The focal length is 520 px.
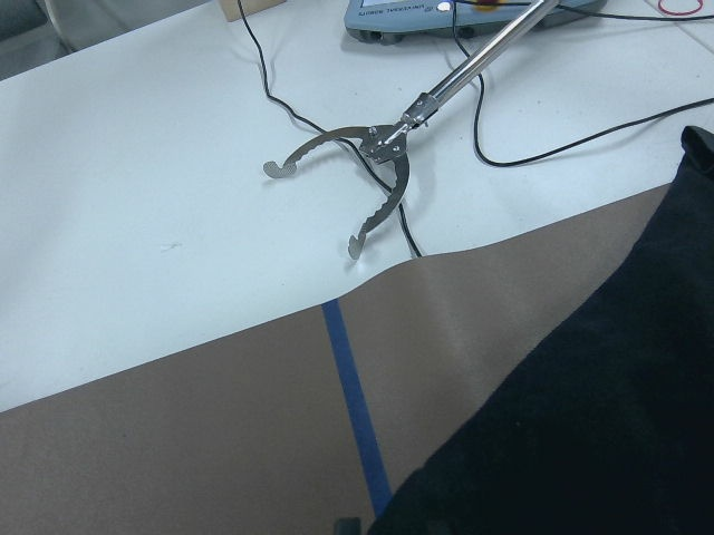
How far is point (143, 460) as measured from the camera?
0.27 meters

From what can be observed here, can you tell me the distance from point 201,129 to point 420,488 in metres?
0.53

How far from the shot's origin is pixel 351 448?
251 mm

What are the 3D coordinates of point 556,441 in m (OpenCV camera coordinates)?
(0.082, 0.071, 0.214)

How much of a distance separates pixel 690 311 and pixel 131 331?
0.42 meters

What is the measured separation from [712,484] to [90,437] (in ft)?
0.99

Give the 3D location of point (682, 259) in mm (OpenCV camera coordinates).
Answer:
(159, -6, 253)

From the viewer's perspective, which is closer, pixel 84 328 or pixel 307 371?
pixel 307 371

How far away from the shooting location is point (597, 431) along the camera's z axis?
21.5 centimetres

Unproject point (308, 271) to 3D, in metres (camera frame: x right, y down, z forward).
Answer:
(-0.043, 0.001, 0.456)

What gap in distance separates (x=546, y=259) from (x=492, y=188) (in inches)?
7.44

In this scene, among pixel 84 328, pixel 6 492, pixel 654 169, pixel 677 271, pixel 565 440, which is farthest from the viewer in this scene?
pixel 84 328

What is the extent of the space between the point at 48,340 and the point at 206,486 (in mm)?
311

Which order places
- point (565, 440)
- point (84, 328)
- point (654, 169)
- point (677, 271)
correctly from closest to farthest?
point (565, 440) < point (677, 271) < point (654, 169) < point (84, 328)

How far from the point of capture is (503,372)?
0.26 metres

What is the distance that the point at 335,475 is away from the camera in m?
0.25

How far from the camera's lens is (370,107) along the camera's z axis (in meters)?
0.57

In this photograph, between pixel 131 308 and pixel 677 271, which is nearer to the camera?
pixel 677 271

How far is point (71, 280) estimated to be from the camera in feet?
1.71

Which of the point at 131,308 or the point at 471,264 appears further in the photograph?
the point at 131,308

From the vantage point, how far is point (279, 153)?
56.1 centimetres

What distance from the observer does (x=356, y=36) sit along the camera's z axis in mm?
646

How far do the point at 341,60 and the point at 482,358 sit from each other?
487 mm
